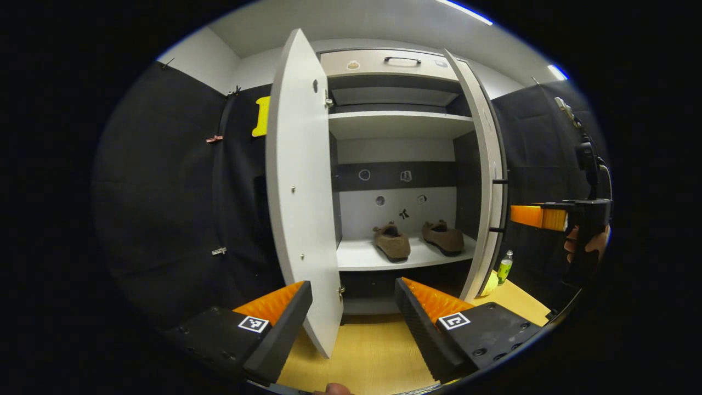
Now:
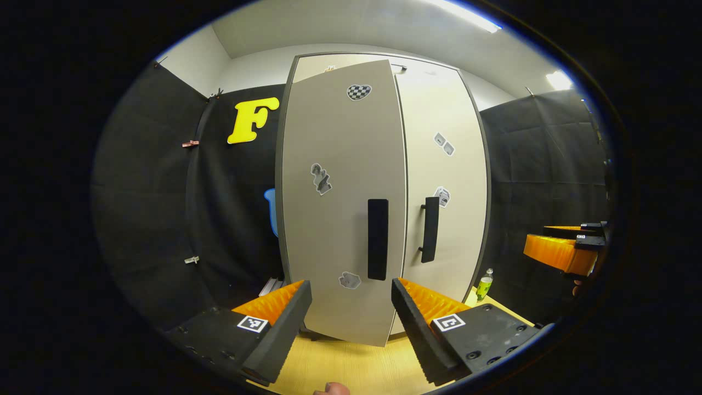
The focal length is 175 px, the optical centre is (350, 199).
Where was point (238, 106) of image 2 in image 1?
[259, 102]
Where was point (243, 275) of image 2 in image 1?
[269, 265]
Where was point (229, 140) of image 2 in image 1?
[253, 134]
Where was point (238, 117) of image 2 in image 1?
[260, 111]
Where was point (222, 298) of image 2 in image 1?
[248, 289]
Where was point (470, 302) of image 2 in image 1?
[490, 286]
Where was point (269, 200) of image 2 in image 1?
hidden
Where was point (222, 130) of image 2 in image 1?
[245, 125]
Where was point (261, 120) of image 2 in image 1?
hidden
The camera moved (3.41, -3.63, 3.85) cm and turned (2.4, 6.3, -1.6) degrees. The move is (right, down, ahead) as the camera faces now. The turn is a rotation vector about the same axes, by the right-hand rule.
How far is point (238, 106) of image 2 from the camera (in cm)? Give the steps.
In image 1: (259, 102)
Lens distortion: too large to triangulate
Depth: about 75.2 cm
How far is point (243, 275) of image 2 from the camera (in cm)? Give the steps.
In image 1: (269, 265)
Lens distortion: too large to triangulate
Depth: about 79.3 cm
